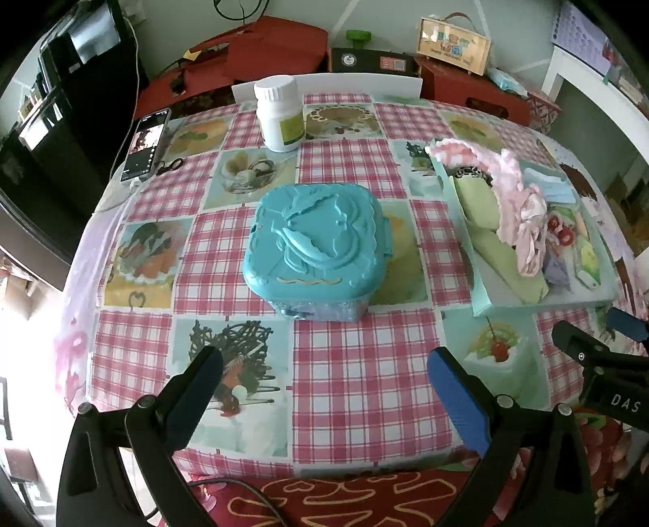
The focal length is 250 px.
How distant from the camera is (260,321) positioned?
205 mm

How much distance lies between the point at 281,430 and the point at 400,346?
0.114 m

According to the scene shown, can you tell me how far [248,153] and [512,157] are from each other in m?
0.336

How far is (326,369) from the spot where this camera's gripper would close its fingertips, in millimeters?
64

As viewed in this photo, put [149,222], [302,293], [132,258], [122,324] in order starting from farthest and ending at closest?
[149,222] > [132,258] > [122,324] > [302,293]

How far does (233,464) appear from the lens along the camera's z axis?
146 millimetres

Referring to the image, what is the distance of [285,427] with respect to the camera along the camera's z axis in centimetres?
16.2

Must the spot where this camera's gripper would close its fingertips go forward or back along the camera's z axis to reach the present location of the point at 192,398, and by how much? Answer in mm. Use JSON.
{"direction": "back", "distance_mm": 56}

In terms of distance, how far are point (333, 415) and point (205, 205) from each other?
10.28 inches

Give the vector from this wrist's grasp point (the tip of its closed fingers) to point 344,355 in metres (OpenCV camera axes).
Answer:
(0.017, 0.025, 0.058)

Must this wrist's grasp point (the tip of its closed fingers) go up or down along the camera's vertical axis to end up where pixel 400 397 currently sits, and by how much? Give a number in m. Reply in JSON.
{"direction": "down", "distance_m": 0.056}

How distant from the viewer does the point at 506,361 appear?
0.560 feet

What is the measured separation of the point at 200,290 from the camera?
0.714 feet

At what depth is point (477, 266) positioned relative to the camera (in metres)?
0.181

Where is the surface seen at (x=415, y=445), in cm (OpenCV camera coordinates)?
(6.9, 12.5, 14.7)

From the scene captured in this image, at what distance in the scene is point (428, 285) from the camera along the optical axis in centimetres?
21.1

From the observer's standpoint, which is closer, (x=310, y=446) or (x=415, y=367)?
(x=310, y=446)

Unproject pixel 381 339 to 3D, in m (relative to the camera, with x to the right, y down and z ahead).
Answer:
(0.047, 0.049, 0.192)

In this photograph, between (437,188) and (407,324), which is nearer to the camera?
(407,324)

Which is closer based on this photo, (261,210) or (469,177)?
(261,210)

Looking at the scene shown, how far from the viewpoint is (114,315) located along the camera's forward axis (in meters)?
0.206

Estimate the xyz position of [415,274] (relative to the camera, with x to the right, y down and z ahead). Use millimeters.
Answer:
(84, -4, 216)

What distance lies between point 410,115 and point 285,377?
42.6cm

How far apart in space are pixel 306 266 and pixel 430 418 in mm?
148

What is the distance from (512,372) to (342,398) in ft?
0.512

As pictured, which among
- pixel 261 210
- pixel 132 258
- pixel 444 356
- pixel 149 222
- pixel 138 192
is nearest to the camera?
pixel 444 356

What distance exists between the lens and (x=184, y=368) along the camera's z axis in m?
0.185
